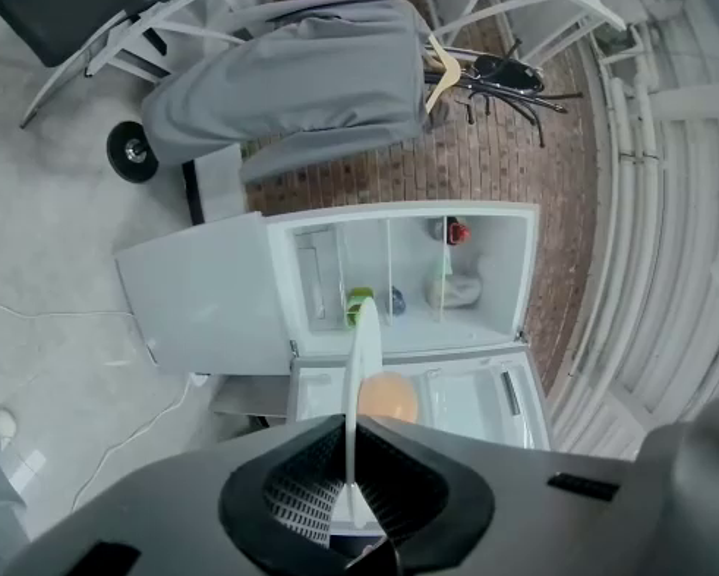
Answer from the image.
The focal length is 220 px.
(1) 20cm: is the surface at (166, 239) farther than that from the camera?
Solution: Yes
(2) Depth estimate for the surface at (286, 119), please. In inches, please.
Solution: 22.2in
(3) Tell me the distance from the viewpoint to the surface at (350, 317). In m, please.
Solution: 0.781m
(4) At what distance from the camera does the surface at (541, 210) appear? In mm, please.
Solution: 1062mm
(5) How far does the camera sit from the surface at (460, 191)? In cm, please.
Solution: 106.3cm
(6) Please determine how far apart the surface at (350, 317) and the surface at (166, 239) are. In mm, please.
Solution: 652mm
